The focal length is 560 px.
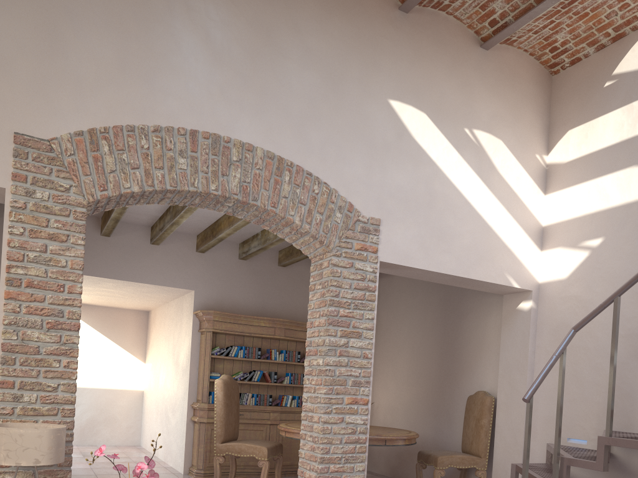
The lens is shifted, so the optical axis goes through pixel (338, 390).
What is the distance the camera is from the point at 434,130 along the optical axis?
4.90 m

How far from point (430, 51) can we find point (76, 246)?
11.2ft

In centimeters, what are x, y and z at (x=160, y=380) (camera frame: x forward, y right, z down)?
(829, -261, -13)

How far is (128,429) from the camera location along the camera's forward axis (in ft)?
30.5

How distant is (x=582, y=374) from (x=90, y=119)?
14.3ft

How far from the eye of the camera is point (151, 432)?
28.4 ft

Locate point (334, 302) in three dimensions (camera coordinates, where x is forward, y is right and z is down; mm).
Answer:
(4462, -31, -693)

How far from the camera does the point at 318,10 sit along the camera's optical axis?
4325 millimetres

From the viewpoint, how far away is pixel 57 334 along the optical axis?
3518mm

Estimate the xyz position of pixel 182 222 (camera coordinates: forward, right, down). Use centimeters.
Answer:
(558, -154, -165)

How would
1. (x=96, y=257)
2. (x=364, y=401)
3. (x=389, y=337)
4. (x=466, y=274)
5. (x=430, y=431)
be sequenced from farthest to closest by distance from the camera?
(x=389, y=337)
(x=430, y=431)
(x=96, y=257)
(x=466, y=274)
(x=364, y=401)

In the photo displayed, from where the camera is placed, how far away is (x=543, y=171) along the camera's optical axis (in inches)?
219

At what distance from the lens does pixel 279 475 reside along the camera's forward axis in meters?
6.06

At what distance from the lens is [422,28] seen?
15.8ft

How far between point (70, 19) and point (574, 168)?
4.27 meters

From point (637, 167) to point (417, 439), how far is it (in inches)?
149

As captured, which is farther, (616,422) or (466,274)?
(466,274)

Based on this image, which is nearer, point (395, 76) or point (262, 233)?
point (395, 76)

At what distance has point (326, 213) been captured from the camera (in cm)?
440

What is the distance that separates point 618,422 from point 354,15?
13.0 feet

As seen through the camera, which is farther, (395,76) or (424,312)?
(424,312)

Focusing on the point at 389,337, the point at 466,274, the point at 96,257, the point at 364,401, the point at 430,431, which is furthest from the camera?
the point at 389,337

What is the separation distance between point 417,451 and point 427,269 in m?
2.90
